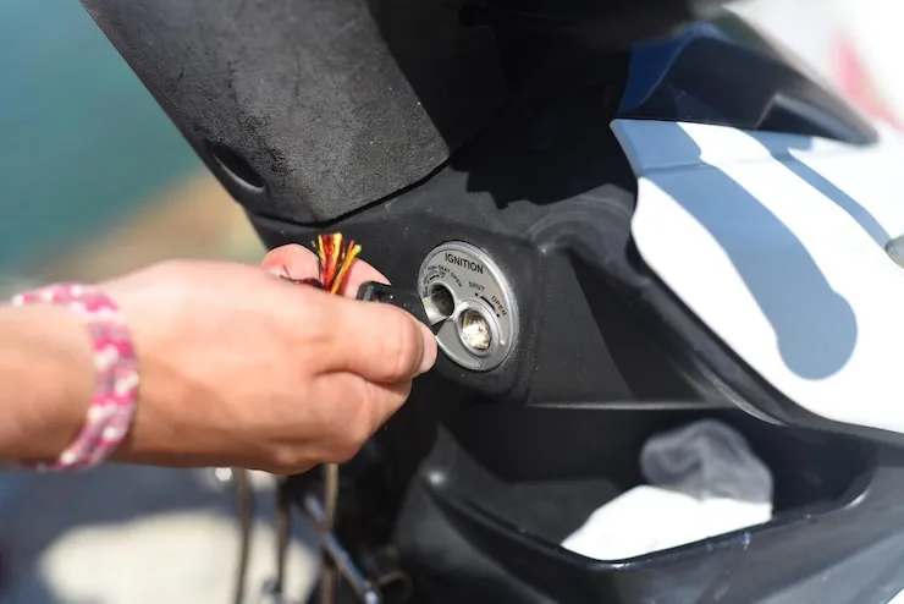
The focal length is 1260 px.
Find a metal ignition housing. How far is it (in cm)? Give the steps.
Pixel: (470, 305)
Edge pixels: (447, 242), (495, 367)
Span in pixels = √((495 - 447)² + (367 - 242)²) = 134 px
Actual span ≈ 4.9 cm
Depth = focal length × actual span / span in pixels = 1260 × 4.9 / 134 = 46.1 cm
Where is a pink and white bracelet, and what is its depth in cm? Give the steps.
Pixel: (108, 374)
Edge pixels: (88, 286), (105, 460)
Span in pixels = √((105 - 88)² + (460 - 286)²) = 175 px
Actual span ≈ 5.2 cm
Depth = focal length × actual span / span in pixels = 1260 × 5.2 / 175 = 37.4 cm
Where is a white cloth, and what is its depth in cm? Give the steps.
Pixel: (682, 497)
Edge pixels: (565, 548), (758, 460)
Span in pixels = √((758 - 565)² + (548 - 460)²) = 212 px
Actual span ≈ 9.6 cm
Depth = focal length × actual span / span in pixels = 1260 × 9.6 / 212 = 57.1 cm
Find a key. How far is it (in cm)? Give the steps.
Pixel: (407, 302)
Edge pixels: (359, 287), (450, 316)
Span in pixels = √((450 - 359)² + (316 - 287)²) = 96 px
Actual span ≈ 3.4 cm
Depth = focal length × actual span / span in pixels = 1260 × 3.4 / 96 = 44.6 cm
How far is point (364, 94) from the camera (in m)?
0.446
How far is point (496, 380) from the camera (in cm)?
47.8
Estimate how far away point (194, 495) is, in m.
0.809
